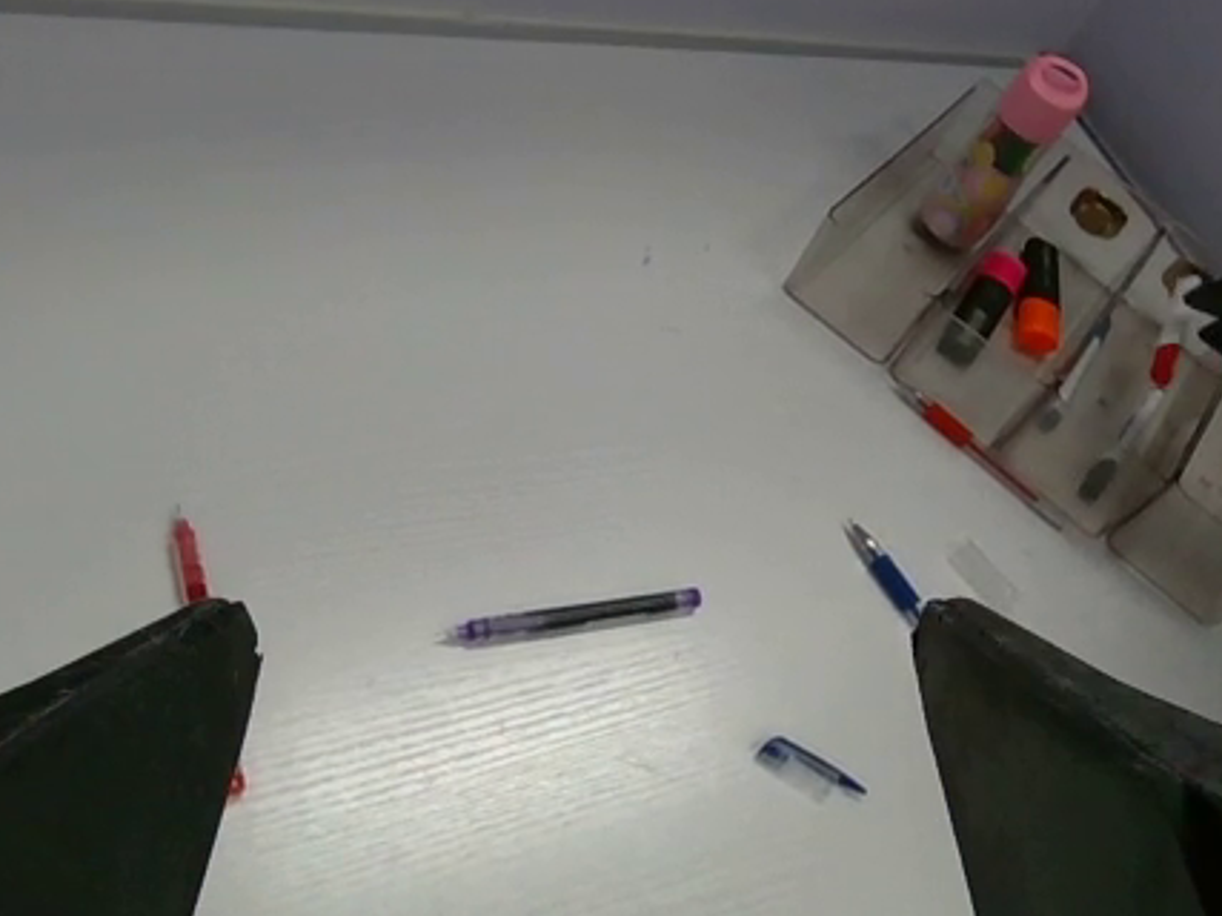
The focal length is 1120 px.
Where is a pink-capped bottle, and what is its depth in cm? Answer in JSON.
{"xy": [1048, 93], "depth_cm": 64.3}
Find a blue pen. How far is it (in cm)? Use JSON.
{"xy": [900, 593], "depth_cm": 55.7}
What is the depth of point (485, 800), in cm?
43.3
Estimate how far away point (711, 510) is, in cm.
55.0
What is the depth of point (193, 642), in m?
0.13
